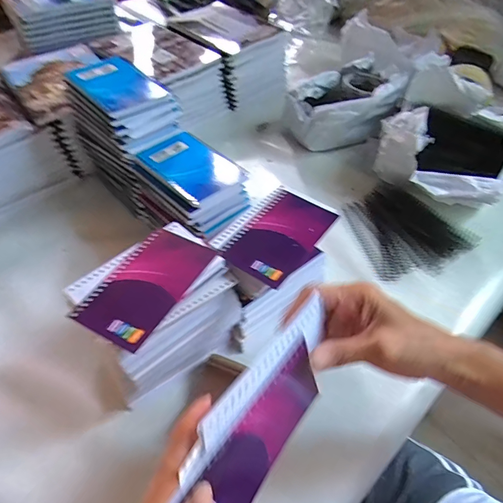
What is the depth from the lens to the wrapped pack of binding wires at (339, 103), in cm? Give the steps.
Opposite edges: (283, 124), (410, 76)
Actual span across the line of sight ~ 24.4 cm
Span in the image = sqrt((410 - 283)**2 + (124 - 76)**2) = 136 px
Focal length ~ 370 px
Distance = focal length * actual span / span in the image = 370 * 24.4 / 136 = 66.4 cm
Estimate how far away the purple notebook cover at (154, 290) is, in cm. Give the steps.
Opposite edges: (188, 239), (99, 335)
Actual span across the line of sight ~ 12.5 cm
Span in the image = sqrt((188 - 99)**2 + (335 - 239)**2) = 131 px
Distance = focal length * actual span / span in the image = 370 * 12.5 / 131 = 35.3 cm
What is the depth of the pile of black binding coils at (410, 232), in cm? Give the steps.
Opposite edges: (378, 183), (437, 274)
Actual span across the line of sight ~ 16.2 cm
Span in the image = sqrt((437 - 378)**2 + (274 - 183)**2) = 108 px
Distance = focal length * actual span / span in the image = 370 * 16.2 / 108 = 55.5 cm
